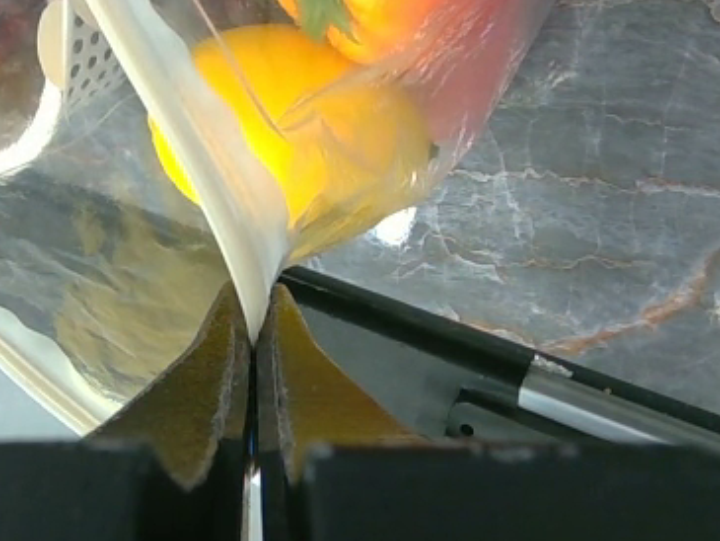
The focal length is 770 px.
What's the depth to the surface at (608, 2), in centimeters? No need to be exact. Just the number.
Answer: 28
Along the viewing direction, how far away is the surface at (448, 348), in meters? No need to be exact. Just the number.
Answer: 0.37
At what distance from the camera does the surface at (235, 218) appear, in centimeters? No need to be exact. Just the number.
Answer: 12
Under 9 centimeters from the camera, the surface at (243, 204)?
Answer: Nope.
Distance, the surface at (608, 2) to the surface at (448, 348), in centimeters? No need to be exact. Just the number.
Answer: 17
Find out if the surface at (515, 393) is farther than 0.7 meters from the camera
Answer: Nope.
